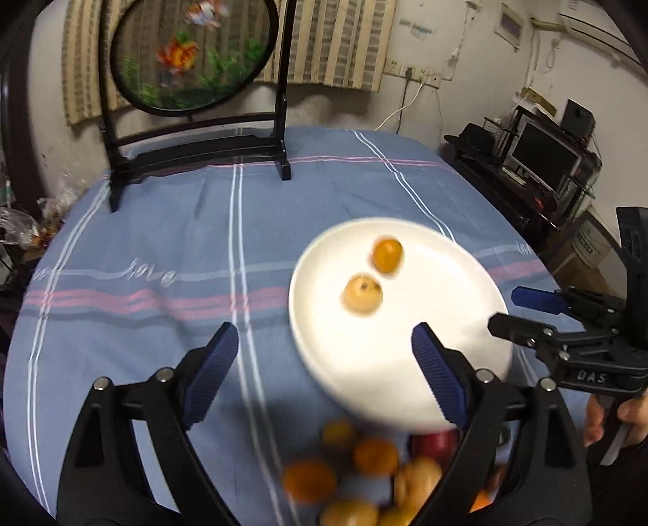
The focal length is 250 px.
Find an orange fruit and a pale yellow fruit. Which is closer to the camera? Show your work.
Orange fruit: at (388, 255), depth ≈ 27.4 cm
Pale yellow fruit: at (363, 293), depth ≈ 23.5 cm
Comparison: 23.5 < 27.4
Closer to the camera: pale yellow fruit
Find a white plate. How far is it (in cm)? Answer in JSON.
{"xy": [405, 384], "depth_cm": 20.0}
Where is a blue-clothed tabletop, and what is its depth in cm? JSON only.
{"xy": [162, 243], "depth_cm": 28.2}
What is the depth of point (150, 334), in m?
0.192
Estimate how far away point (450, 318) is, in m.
0.258
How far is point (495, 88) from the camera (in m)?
0.955
